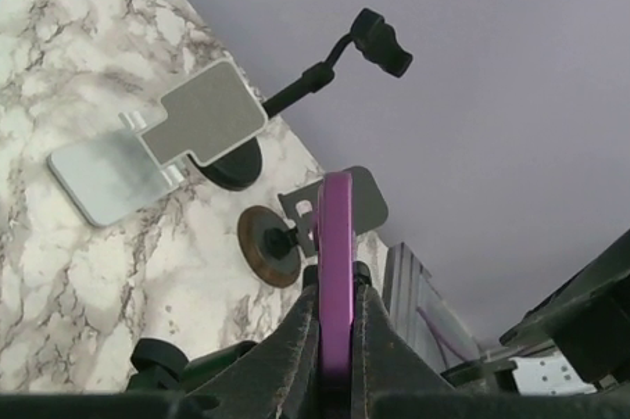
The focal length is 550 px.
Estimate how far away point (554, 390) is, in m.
0.61
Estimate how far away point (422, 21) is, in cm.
67.7
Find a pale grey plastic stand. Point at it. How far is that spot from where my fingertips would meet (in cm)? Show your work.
Where the fingertips would meet: pixel (342, 299), depth ≈ 14.9 cm
Pale grey plastic stand: pixel (117, 174), depth ≈ 44.0 cm
Ahead = object depth - fingertip depth = 44.0 - 14.9 = 29.1 cm
Right of the fingertips ≈ -19.6 cm
Down from the fingertips ≈ -6.4 cm
Distance = sqrt(ahead^2 + right^2 + down^2) = sqrt(29.1^2 + (-19.6)^2 + (-6.4)^2) = 35.7 cm
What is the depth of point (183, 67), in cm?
59.2
